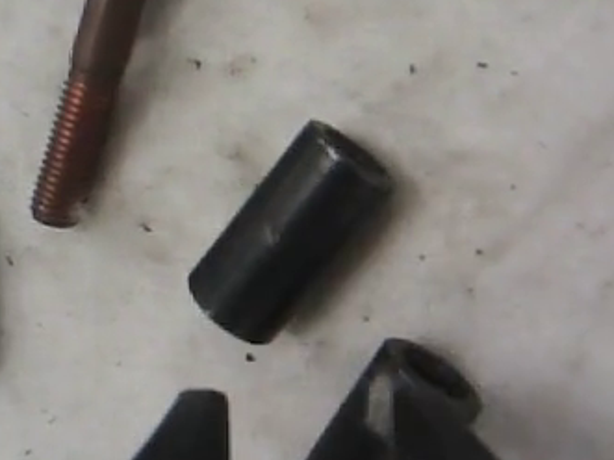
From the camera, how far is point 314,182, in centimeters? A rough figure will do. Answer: Around 14 centimeters
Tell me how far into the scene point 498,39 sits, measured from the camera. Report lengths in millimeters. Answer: Around 139 millimeters
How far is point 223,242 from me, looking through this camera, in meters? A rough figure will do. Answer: Around 0.14 meters
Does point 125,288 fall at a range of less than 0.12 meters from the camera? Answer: No
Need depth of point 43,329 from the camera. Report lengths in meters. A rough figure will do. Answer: Around 0.17 meters
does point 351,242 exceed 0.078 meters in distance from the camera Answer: Yes
